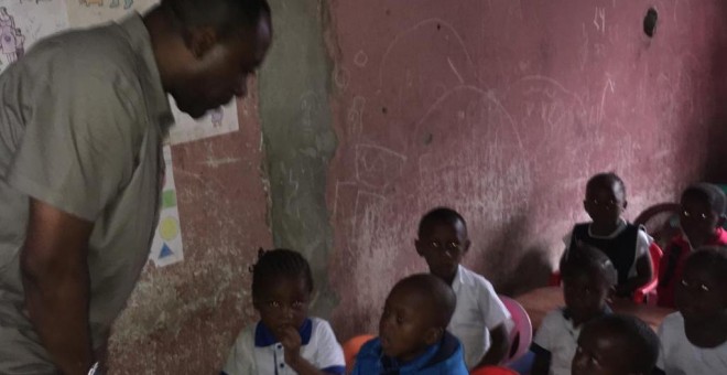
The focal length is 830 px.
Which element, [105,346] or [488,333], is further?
[488,333]

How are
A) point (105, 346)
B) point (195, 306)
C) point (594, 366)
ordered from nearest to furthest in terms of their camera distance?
point (105, 346), point (594, 366), point (195, 306)

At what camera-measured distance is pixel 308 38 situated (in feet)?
9.34

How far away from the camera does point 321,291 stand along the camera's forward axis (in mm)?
3080

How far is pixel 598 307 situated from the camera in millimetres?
2814

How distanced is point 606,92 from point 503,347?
6.73 ft

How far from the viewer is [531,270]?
14.0 ft

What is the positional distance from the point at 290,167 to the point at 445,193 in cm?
95

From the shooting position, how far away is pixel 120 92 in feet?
4.09

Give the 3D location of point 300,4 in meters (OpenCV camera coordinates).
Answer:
(-0.21, -0.61, 2.79)

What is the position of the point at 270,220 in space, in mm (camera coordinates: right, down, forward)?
(-317, 111, 2838)

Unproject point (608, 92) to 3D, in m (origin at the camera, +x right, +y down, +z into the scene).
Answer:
(1.35, -0.52, 4.58)

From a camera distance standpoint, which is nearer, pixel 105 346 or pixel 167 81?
pixel 167 81

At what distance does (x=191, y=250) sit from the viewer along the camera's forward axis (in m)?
2.58

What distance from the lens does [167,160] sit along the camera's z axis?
2.44 metres

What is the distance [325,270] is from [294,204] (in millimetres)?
320

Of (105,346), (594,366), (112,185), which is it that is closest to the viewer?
(112,185)

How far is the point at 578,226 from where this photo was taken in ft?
12.7

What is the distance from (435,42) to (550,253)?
1531 mm

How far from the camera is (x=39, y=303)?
125 cm

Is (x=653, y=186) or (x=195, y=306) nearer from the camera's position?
(x=195, y=306)

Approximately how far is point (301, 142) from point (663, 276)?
6.10 ft

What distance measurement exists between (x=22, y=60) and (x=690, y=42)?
4880 mm
